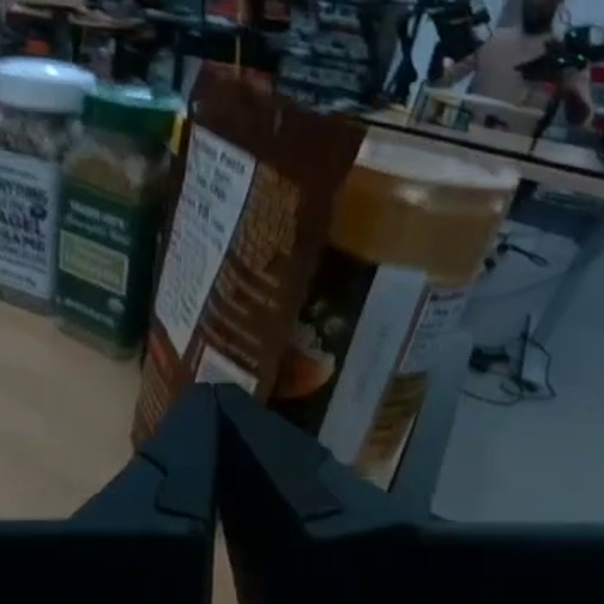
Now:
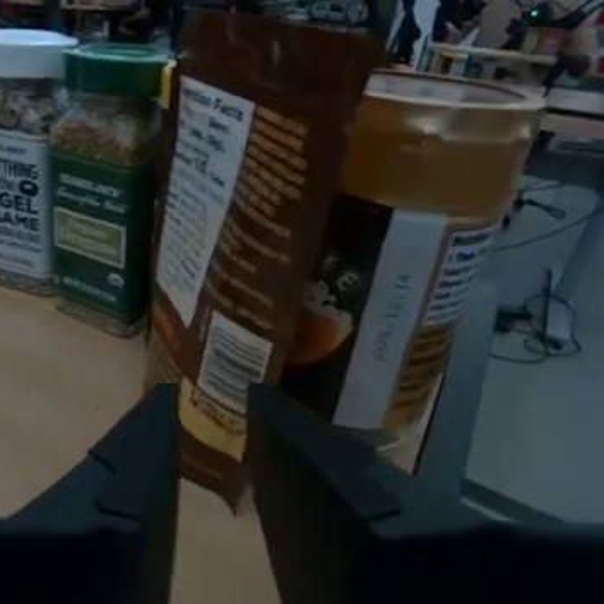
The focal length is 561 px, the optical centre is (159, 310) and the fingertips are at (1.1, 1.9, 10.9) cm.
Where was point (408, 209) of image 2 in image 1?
[391, 266]
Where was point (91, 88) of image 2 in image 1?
[106, 126]
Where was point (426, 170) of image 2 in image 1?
[409, 234]
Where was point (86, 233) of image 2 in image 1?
[90, 259]
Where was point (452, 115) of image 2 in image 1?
[433, 190]
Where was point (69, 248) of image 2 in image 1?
[73, 272]
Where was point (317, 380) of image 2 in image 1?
[299, 415]
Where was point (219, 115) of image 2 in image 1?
[224, 167]
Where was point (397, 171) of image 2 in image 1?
[383, 232]
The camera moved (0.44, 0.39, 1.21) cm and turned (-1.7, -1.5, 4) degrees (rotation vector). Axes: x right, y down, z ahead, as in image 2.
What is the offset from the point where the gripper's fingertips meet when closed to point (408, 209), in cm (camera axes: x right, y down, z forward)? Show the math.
In image 1: (391, 266)
Lens distortion: small
Corrected for the turn = (391, 266) rotated by (1.7, 1.5, -4) degrees = (405, 232)
Parallax in y = 232 − 209 = 23 px
Pixels from centre = 232 − 310 = -78 px
Depth = (focal length × move down − pixels from centre × move ahead) ÷ parallax = (561 × 0.39 − (-78) × 1.21) ÷ 23 = (218.79 − (-94.38)) ÷ 23 = 313.17 ÷ 23 = 13.6 cm
Right of the camera = (x − centre x) × depth ÷ focal length = (408 − 159) × 13.6 ÷ 561 = 6.0 cm
Down from the camera = (y − centre y) × depth ÷ focal length = (209 − 310) × 13.6 ÷ 561 = -2.4 cm
From the fingertips = (right, down, depth) − fingertips = (6.0, -2.4, 13.6) − (1.1, 1.9, 10.9) = (4.9, -4.3, 2.7) cm
Between the fingers? no
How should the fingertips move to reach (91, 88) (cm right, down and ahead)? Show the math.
In image 1: (106, 126)
Lens distortion: small
Corrected for the turn = (106, 126) rotated by (1.7, 1.5, -4) degrees = (107, 112)
Parallax in y = 112 − 88 = 24 px
Pixels from centre = 112 − 310 = -198 px
Depth = (focal length × move down − pixels from centre × move ahead) ÷ parallax = (561 × 0.39 − (-198) × 1.21) ÷ 24 = (218.79 − (-239.58)) ÷ 24 = 458.37 ÷ 24 = 19.1 cm
Right of the camera = (x − centre x) × depth ÷ focal length = (91 − 159) × 19.1 ÷ 561 = -2.3 cm
Down from the camera = (y − centre y) × depth ÷ focal length = (88 − 310) × 19.1 ÷ 561 = -7.6 cm
From the fingertips = (right, down, depth) − fingertips = (-2.3, -7.6, 19.1) − (1.1, 1.9, 10.9) = (-3.4, -9.5, 8.2) cm
Between the fingers? no
